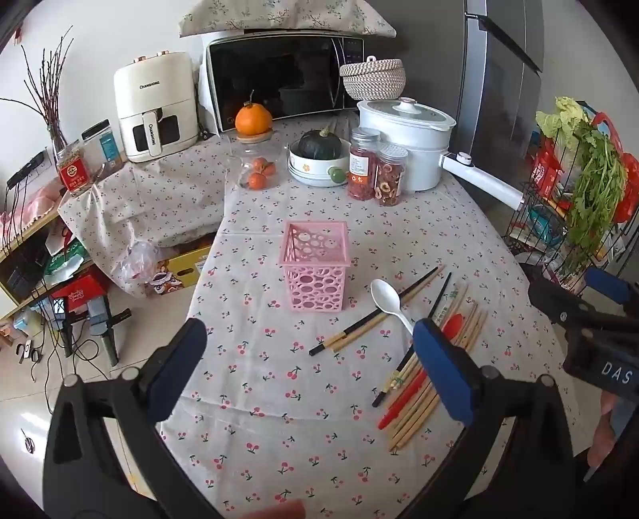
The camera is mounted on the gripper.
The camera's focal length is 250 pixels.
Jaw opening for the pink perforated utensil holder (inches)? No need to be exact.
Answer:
3 inches
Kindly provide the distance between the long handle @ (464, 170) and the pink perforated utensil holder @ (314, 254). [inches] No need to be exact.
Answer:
15 inches
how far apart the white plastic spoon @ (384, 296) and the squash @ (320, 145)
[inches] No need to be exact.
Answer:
14 inches
